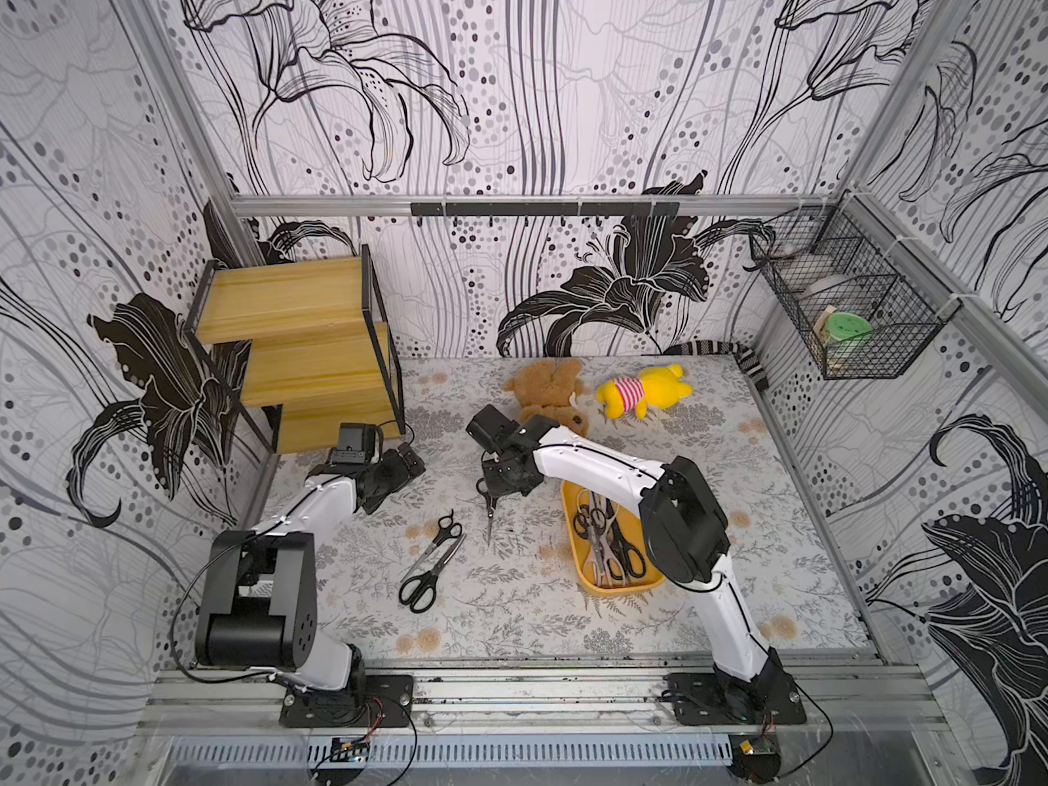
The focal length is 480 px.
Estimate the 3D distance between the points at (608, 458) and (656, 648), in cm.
40.9
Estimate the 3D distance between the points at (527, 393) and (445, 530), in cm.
34.4
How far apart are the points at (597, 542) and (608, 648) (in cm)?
17.7
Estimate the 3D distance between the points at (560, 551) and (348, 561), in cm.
40.3
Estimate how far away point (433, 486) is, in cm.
100.7
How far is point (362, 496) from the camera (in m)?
0.694
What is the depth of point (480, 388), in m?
1.178
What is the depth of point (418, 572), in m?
0.892
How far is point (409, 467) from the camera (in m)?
0.862
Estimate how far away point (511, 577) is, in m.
0.883
